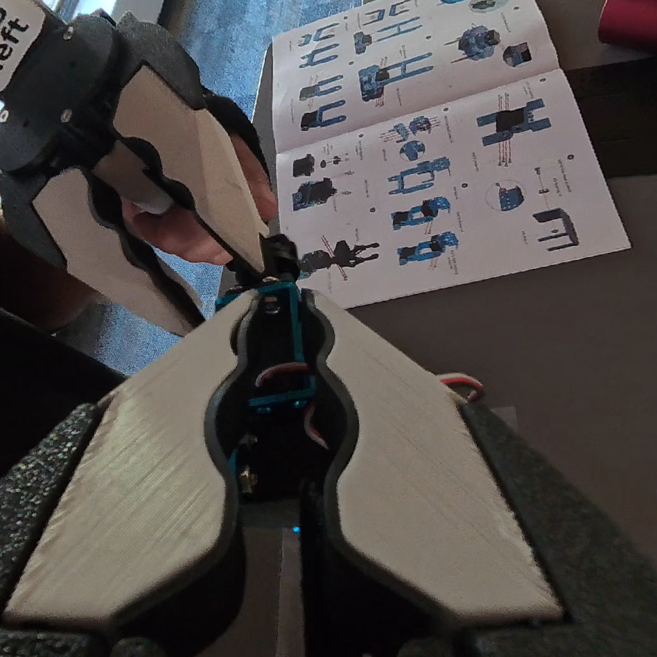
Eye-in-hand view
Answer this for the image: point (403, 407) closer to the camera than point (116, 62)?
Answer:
Yes
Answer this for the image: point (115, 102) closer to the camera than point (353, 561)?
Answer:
No
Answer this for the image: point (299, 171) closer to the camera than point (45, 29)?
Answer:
No
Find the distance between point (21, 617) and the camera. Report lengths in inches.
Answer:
2 inches
